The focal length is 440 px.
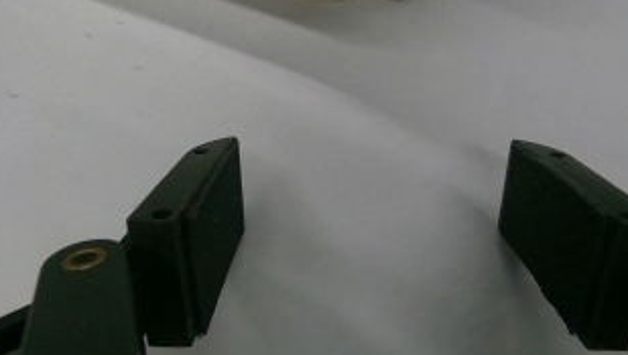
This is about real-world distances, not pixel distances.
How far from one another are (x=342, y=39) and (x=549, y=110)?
2.46 inches

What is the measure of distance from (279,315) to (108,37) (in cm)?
9.7

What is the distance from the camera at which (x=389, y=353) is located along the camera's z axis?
0.301ft

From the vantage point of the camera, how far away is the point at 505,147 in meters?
0.11

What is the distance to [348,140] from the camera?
11.5cm

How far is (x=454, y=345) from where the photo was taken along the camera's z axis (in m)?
0.09

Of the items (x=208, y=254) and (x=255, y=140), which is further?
(x=255, y=140)

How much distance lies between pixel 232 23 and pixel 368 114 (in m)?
0.05

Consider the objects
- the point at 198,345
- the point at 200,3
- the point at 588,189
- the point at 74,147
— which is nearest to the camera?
the point at 588,189

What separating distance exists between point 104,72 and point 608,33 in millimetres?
153

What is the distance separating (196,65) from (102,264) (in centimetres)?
7.8

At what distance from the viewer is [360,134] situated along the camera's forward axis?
0.12 meters

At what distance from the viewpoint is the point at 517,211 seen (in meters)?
0.08

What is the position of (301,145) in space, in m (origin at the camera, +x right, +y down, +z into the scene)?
(-0.003, -0.009, 0.114)

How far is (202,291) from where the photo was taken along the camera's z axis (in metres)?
0.07

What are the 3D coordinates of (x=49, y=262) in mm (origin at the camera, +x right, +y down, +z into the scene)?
(-36, 12, 63)

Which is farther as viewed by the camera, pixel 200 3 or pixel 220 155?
pixel 200 3

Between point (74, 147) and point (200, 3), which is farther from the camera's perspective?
point (200, 3)

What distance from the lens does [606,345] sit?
6.7cm

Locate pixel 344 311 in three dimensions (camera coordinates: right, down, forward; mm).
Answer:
(7, 28, 96)

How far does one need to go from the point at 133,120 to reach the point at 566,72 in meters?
0.12

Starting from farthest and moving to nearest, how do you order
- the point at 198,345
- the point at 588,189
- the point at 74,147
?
the point at 74,147
the point at 198,345
the point at 588,189

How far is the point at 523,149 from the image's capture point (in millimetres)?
82
